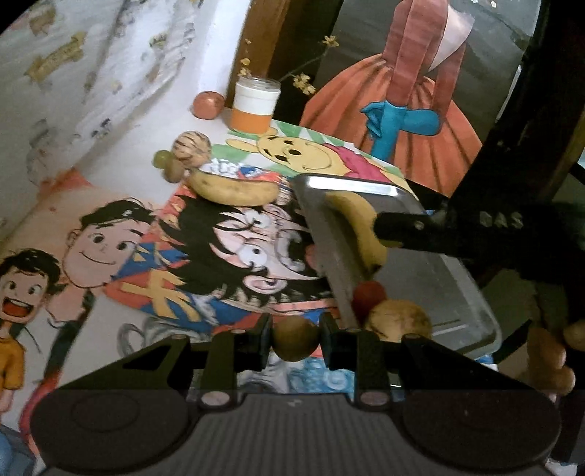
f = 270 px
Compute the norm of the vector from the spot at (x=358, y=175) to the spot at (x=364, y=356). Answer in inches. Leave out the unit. 16.4
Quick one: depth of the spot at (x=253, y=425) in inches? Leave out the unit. 1.9
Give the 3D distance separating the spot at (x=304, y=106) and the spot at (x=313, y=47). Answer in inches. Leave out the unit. 7.1
